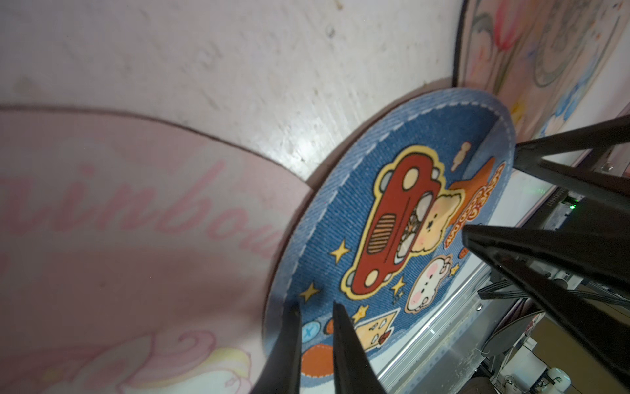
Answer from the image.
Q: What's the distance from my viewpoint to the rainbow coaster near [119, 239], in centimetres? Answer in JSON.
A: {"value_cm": 5.4}
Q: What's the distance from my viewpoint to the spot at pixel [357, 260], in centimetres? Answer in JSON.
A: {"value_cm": 10.4}
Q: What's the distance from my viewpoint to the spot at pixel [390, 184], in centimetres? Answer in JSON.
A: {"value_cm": 9.4}
